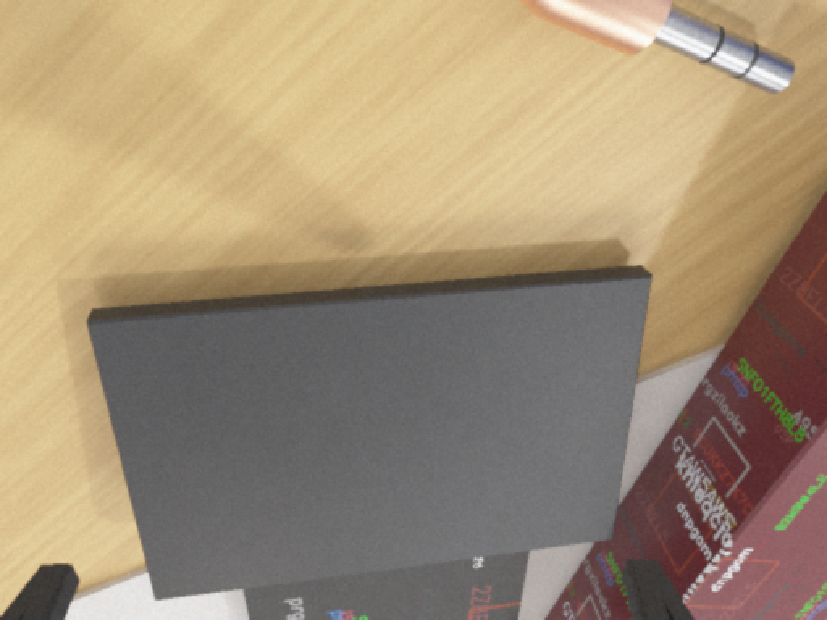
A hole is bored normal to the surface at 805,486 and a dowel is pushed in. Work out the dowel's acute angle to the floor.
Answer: 90 deg
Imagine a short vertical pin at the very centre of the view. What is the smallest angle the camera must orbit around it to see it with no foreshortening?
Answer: 54 deg
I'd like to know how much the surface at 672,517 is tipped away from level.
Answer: 90 deg
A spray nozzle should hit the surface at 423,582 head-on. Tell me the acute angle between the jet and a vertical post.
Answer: 0 deg
